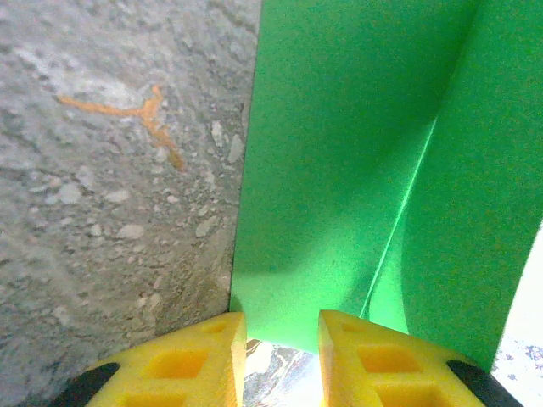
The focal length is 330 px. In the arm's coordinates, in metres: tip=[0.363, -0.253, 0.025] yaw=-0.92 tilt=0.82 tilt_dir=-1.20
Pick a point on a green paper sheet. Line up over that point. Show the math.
Green paper sheet: pixel (353, 75)
Going straight down, the gripper lands at: (260, 312)
Error right in the image ≈ 0.029 m
Error up in the image ≈ 0.062 m
Image right, in the arm's axes = (cos(yaw), sin(yaw)) = (cos(-0.92), sin(-0.92)) = (0.606, -0.796)
Image up, in the arm's axes = (-sin(yaw), cos(yaw)) = (0.796, 0.606)
Move = error right × image right + error up × image up = 0.029 × (0.606, -0.796) + 0.062 × (0.796, 0.606) = (0.067, 0.014) m
Goal = tip + move = (0.363, -0.253) + (0.067, 0.014) = (0.430, -0.239) m
Distance to move = √(0.067² + 0.014²) = 0.068 m
Lined up to begin with (within 0.02 m)? 0.068 ≥ 0.02, so no
